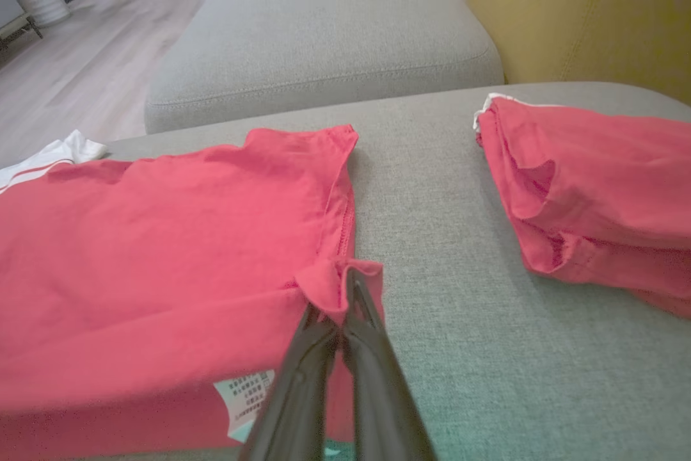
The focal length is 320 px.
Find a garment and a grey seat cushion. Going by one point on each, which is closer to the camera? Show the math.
Garment: at (621, 186), depth ≈ 14.3 cm
Grey seat cushion: at (266, 56), depth ≈ 44.3 cm
Compare the depths: 14.3 < 44.3
Closer to the camera: garment
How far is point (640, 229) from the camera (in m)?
0.123
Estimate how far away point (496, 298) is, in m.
0.160
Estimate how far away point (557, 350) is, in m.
0.143
